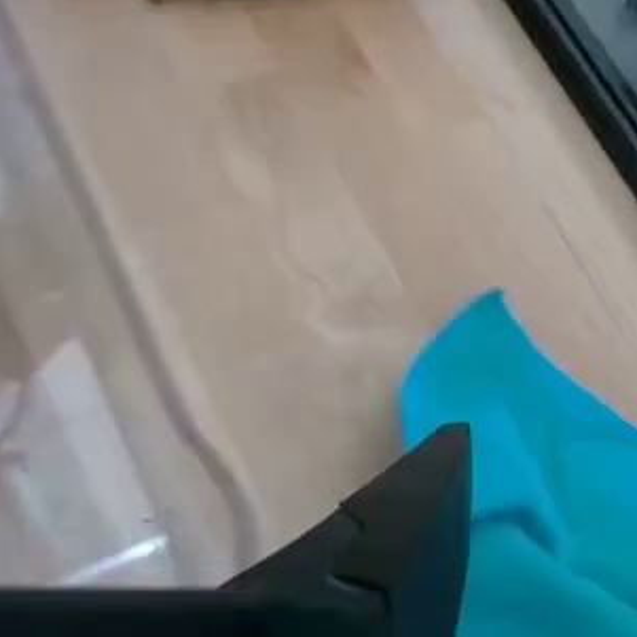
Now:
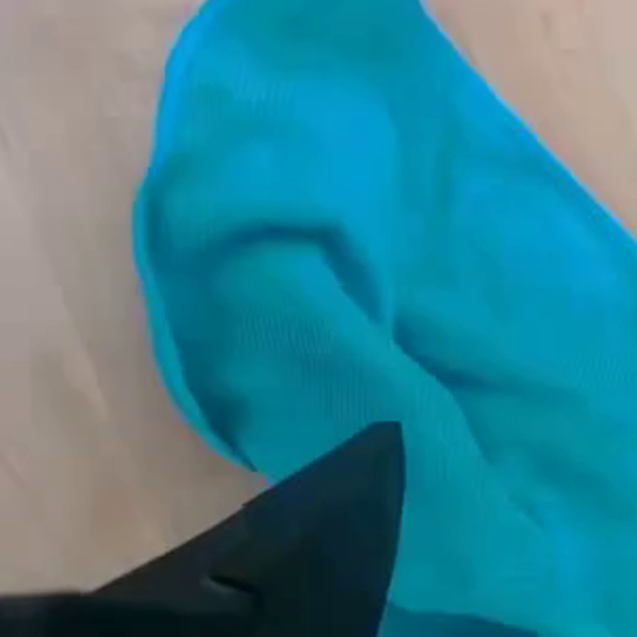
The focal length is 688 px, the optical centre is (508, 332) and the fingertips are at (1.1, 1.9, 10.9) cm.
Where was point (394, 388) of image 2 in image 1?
[604, 618]
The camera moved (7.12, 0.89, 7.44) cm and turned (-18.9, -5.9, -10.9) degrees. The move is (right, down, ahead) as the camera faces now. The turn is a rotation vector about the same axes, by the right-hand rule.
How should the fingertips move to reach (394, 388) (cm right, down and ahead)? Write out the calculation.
In image 1: (604, 618)
Lens distortion: small
Without the rotation = (604, 618) rotated by (18.9, 5.9, 10.9) degrees = (635, 398)
Parallax in x = 635 - 394 = 241 px
Pixels from centre = 635 - 508 = 127 px
Depth = (focal length × move right - pixels from centre × move ahead) / parallax = (688 × 7.12 - 127 × 7.44) / 241 = (4898.56 - 944.88) / 241 = 3953.68 / 241 = 16.4 cm
Right of the camera = (x - centre x) × depth / focal length = (394 - 508) × 16.4 / 688 = -2.7 cm
Down from the camera = (y - centre y) × depth / focal length = (388 - 332) × 16.4 / 688 = 1.3 cm
From the fingertips = (right, down, depth) - fingertips = (-2.7, 1.3, 16.4) - (1.1, 1.9, 10.9) = (-3.8, -0.6, 5.5) cm
Would the fingertips close on that exact spot? no
